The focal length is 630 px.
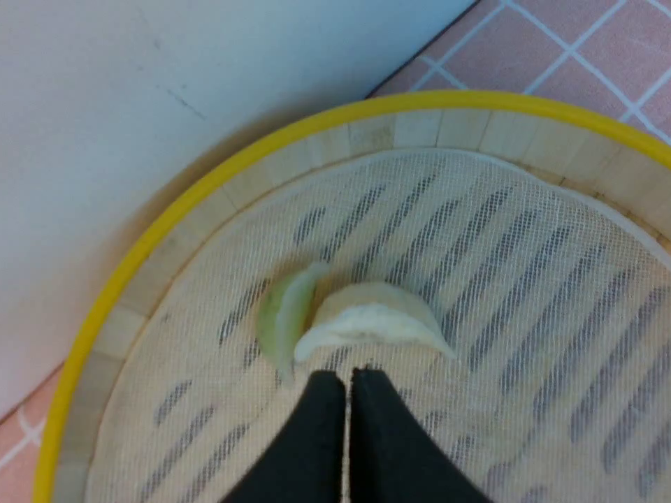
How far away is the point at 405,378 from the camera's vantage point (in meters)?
0.224

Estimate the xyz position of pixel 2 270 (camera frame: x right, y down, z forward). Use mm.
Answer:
(-102, 6, 194)

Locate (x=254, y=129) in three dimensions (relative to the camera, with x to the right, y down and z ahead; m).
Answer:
(-0.031, -0.047, 0.244)

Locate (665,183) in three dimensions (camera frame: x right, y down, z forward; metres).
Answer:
(0.112, -0.023, 0.215)

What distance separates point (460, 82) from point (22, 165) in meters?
0.201

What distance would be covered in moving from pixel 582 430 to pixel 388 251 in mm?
93

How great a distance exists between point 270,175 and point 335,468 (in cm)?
16.1

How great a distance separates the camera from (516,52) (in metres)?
0.303

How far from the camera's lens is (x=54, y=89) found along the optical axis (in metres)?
0.158

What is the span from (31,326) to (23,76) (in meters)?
0.110

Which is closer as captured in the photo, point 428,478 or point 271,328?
point 428,478

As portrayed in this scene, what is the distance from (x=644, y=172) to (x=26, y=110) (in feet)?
0.628

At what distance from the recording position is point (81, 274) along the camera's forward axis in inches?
8.97

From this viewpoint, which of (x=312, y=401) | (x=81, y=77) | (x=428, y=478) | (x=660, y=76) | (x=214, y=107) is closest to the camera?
(x=428, y=478)

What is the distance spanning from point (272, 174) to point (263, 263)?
33 millimetres

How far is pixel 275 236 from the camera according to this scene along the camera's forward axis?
240mm

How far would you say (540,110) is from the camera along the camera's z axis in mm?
218

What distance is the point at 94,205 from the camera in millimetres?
205

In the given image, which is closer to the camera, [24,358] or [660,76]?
[24,358]

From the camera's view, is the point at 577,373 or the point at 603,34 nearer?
the point at 577,373

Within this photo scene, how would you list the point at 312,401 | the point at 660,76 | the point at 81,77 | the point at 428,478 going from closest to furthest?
the point at 428,478 → the point at 312,401 → the point at 81,77 → the point at 660,76

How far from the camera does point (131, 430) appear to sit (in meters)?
0.213

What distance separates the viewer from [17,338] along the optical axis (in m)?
0.227
